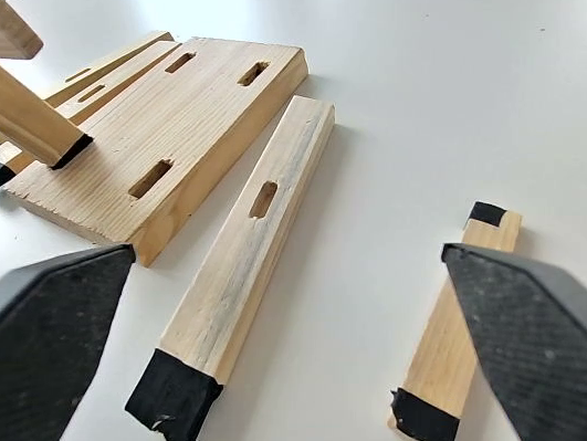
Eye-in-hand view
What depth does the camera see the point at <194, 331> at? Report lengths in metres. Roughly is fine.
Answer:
The depth is 0.16 metres.
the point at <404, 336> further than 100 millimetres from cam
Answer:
Yes.
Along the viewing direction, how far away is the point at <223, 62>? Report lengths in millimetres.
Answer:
302 millimetres.
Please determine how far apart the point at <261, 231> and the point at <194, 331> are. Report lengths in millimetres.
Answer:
Roughly 61 millimetres.
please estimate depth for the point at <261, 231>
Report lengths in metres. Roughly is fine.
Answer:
0.18 metres.
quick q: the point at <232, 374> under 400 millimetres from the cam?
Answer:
Yes.
